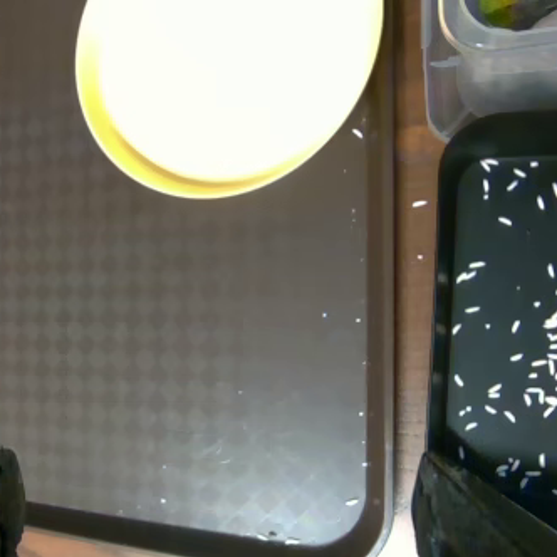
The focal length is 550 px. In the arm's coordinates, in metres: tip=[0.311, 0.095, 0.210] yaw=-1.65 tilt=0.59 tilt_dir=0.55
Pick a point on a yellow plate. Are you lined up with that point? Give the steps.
Yellow plate: pixel (348, 67)
Where the gripper would land: (358, 378)
Error right in the image ≈ -0.003 m
Error up in the image ≈ 0.166 m
Image right, in the arm's axes = (cos(yaw), sin(yaw)) = (cos(-1.65), sin(-1.65)) = (-0.079, -0.997)
Image up, in the arm's axes = (-sin(yaw), cos(yaw)) = (0.997, -0.079)
Move = error right · image right + error up · image up = -0.003 · (-0.079, -0.997) + 0.166 · (0.997, -0.079) = (0.166, -0.010) m
New position = tip + move = (0.311, 0.095) + (0.166, -0.010) = (0.477, 0.085) m
Length of the move = √(0.166² + (-0.010)²) = 0.166 m
Lined up (within 0.02 m)? 0.166 ≥ 0.02, so no
